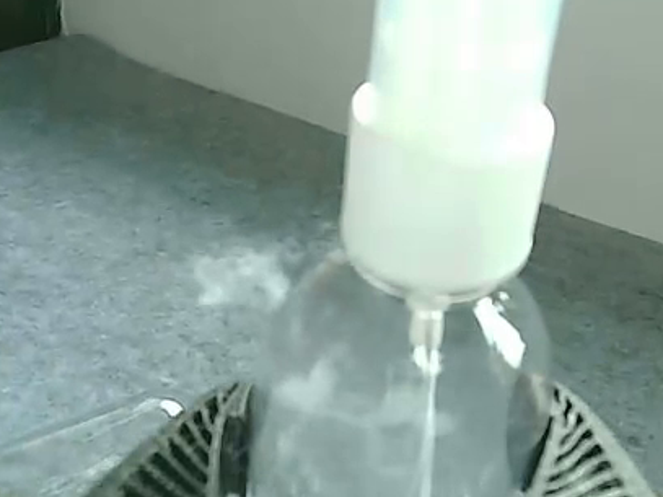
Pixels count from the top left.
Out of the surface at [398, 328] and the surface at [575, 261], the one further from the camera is the surface at [575, 261].
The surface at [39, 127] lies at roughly 527 millimeters from the camera.
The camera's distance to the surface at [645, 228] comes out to 478 millimeters.
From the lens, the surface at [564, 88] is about 481 millimeters away.
